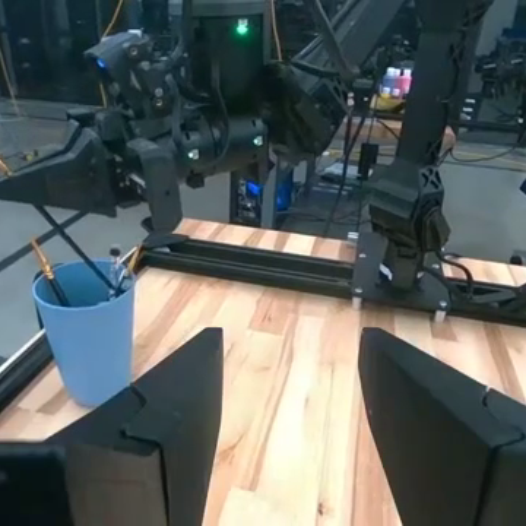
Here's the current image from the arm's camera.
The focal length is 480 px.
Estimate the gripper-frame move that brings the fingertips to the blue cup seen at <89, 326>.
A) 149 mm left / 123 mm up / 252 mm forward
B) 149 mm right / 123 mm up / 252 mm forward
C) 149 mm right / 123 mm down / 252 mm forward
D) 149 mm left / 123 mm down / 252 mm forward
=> D)
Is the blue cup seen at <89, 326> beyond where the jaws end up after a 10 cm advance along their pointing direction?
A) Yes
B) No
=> A)
